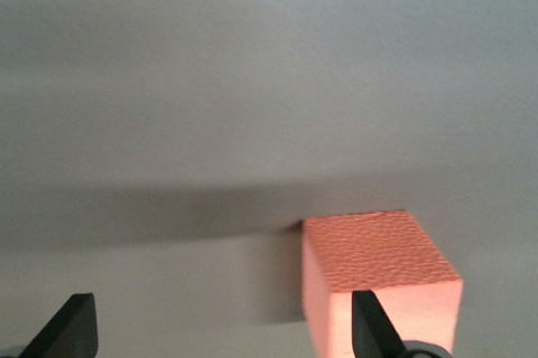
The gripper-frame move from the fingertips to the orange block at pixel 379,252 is 72 millimeters to the right, 0 millimeters up and 43 millimeters forward.
